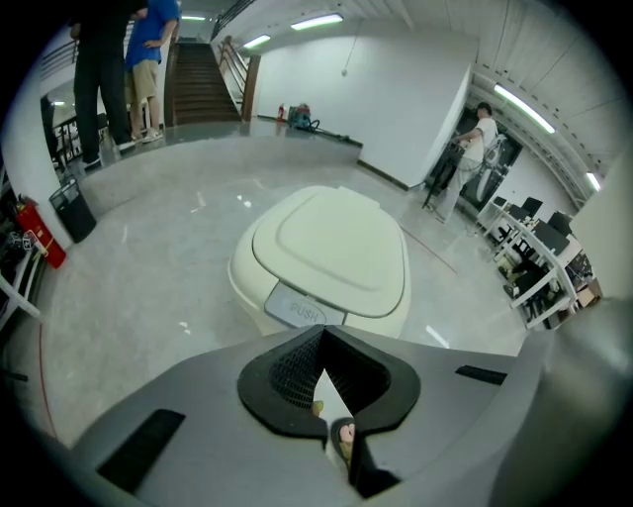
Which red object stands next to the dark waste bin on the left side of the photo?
A fire extinguisher.
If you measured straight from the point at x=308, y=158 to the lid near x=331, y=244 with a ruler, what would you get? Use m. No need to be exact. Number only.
1.9
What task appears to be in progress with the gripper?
The gripper appears to be approaching or operating a cream bin with a push-to-open lid.
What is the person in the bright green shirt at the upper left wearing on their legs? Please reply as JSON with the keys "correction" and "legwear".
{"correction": "The shirt is blue, not bright green.", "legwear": "tan shorts"}
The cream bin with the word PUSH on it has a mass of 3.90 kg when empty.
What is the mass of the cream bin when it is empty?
3.90 kg.
